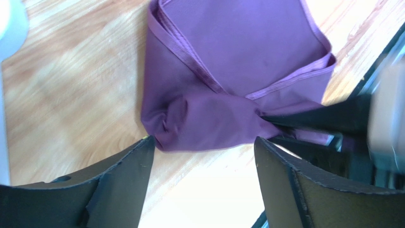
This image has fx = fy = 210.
How far should I advance the hand so its fingertips are level with the napkin at <237, 52>? [cm] Return JSON.

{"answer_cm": 11.0}

Does the napkin at <237, 52> lie left or right of the jaws? Return JSON.

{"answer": "right"}

